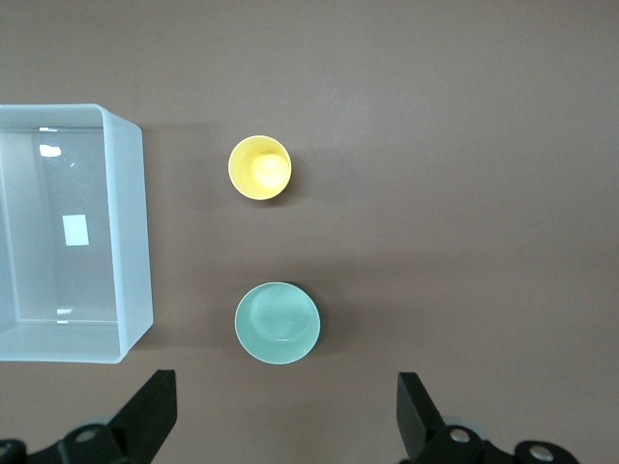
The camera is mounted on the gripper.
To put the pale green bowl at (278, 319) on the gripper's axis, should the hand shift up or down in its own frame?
down
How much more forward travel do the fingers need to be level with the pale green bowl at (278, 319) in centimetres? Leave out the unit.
39.8
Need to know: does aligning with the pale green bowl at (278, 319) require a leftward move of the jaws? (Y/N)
Y
